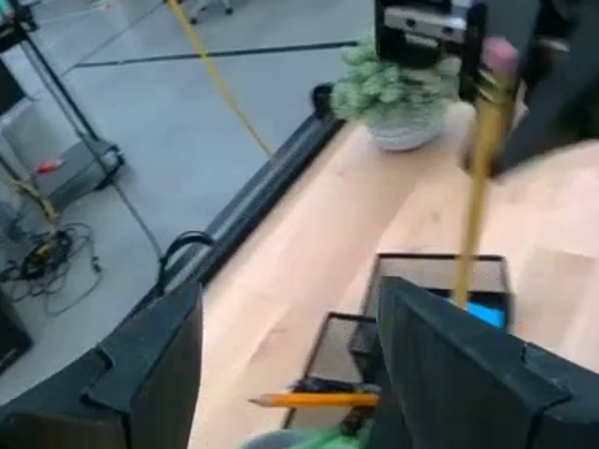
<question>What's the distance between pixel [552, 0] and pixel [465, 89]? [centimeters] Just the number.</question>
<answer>5.2</answer>
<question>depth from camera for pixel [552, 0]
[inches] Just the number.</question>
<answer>9.2</answer>
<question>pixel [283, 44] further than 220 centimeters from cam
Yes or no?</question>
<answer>yes</answer>
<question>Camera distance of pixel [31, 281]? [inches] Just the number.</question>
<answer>95.7</answer>
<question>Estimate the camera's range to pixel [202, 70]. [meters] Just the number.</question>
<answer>3.790</answer>
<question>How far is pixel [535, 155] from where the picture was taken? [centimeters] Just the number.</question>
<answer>21.8</answer>
